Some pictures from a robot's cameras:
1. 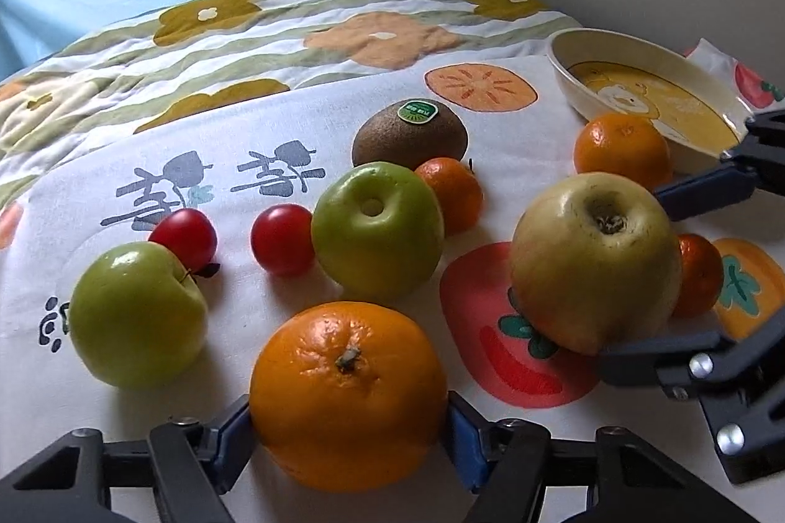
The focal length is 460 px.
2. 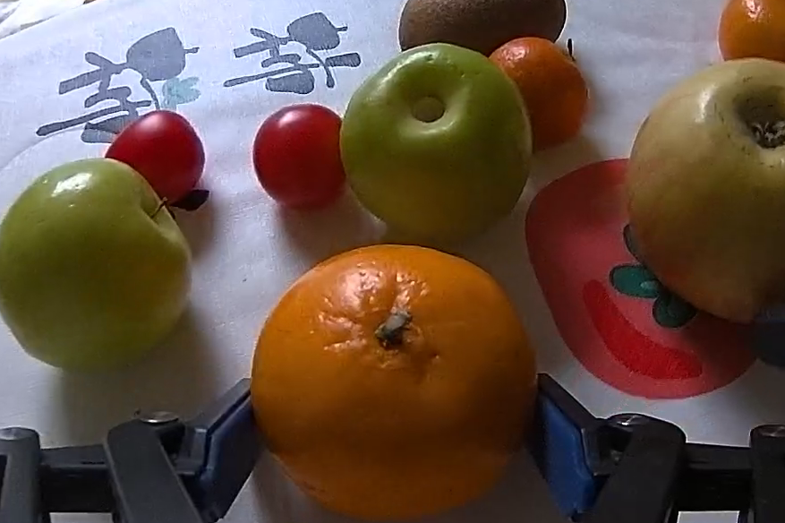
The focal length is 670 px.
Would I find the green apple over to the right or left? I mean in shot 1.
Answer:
Left.
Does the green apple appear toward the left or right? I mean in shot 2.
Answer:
Left.
